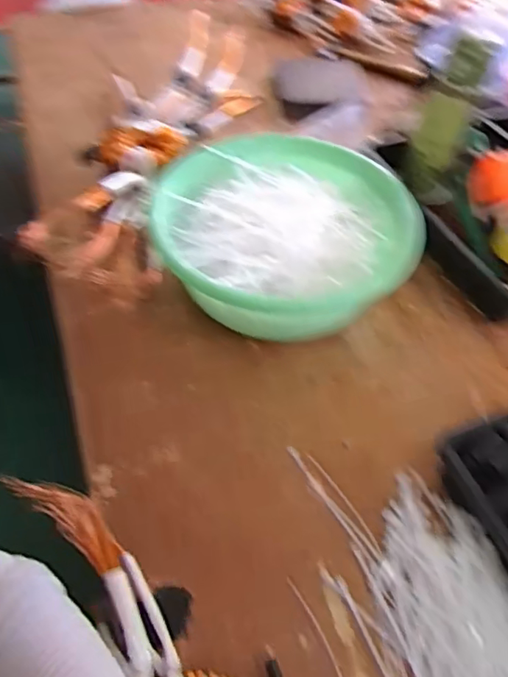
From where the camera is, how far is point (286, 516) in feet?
1.792

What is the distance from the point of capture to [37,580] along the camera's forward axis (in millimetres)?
414

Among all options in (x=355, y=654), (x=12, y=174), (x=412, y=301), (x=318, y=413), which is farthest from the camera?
(x=12, y=174)

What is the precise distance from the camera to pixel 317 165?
728 mm

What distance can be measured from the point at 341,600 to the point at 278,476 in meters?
0.133

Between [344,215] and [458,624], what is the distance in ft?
1.508

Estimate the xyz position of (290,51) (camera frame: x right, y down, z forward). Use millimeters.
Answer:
(79, -621, 1174)

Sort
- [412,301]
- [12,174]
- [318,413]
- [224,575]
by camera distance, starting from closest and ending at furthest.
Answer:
[224,575] < [318,413] < [412,301] < [12,174]

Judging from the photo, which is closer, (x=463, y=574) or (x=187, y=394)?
(x=463, y=574)

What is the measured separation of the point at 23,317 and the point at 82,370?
0.628 meters

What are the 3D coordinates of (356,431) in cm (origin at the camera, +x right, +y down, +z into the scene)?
(11.2, 10.2, 59.4)

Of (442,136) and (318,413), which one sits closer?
(318,413)

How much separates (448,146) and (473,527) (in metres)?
0.503

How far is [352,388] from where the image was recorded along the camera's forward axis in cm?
62.7

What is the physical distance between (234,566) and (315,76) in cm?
94.2

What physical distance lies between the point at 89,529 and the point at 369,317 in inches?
16.20

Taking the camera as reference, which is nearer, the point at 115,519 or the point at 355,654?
the point at 355,654

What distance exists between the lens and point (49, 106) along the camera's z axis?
951mm

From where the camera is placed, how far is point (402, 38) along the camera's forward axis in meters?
1.130

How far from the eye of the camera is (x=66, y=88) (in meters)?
1.029

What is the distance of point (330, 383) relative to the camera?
0.628 m

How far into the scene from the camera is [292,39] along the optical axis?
1.187 metres

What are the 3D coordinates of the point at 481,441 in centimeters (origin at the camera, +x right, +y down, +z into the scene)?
(22.1, 10.0, 52.7)
